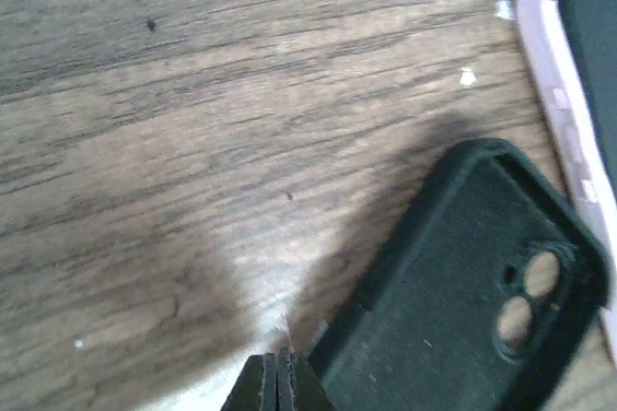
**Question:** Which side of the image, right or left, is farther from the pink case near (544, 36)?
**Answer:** Left.

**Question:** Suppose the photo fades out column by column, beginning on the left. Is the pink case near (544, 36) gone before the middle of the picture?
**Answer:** No.

